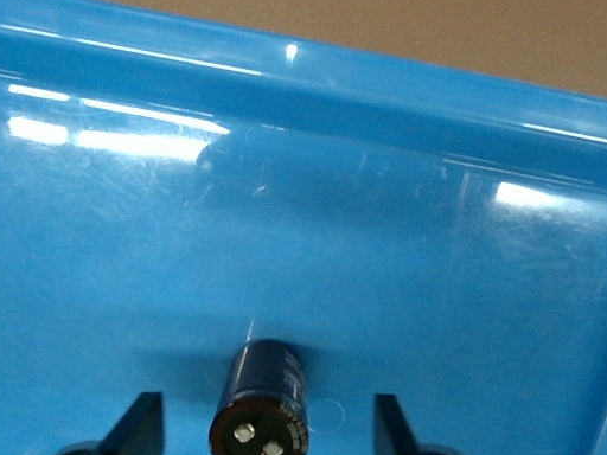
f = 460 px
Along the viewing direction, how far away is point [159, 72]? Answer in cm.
Depth: 13.8 cm.
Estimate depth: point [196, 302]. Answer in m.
It's 0.176 m away.
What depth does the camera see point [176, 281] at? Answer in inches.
I'd estimate 6.9 in.
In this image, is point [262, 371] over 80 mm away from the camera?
Yes
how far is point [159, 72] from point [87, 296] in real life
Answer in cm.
That's roughly 9.1 cm.
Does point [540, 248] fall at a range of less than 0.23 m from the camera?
Yes
